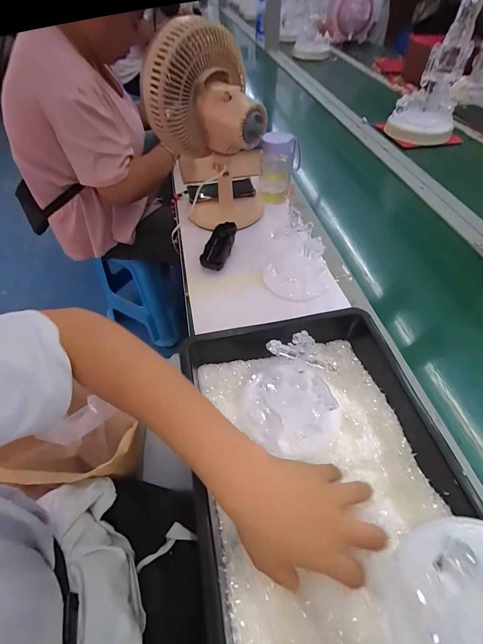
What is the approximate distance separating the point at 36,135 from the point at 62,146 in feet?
0.36

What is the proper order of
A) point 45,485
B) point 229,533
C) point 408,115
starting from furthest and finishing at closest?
1. point 408,115
2. point 45,485
3. point 229,533

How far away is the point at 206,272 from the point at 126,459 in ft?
1.23

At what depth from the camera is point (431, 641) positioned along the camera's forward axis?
0.733ft

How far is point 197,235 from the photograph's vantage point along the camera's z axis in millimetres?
695

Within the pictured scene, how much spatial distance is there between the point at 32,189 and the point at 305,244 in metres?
0.82

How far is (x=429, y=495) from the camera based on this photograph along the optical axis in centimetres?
33.9

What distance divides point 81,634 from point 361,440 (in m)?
0.39

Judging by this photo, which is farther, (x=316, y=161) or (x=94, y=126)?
(x=316, y=161)

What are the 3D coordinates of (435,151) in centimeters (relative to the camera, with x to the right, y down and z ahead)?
(67.4, -59.2, 106.8)

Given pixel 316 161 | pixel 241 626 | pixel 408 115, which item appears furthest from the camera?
pixel 316 161

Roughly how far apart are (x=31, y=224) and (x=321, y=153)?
114.4 centimetres

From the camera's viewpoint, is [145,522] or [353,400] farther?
[145,522]

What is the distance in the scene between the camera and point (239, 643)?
27.6cm

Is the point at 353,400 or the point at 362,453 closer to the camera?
the point at 362,453

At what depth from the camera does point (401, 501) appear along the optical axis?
0.34 meters

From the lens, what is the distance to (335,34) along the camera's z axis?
5.632 ft

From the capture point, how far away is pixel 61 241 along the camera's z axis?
3.339 ft

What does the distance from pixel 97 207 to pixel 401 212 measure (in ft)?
3.70

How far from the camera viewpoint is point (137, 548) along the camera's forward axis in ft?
1.51

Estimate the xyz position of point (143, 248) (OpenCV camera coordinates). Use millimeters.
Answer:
(-305, -231, 961)

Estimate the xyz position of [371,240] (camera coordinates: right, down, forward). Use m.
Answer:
(0.583, -0.367, 1.377)

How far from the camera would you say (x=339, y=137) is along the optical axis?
1.25m
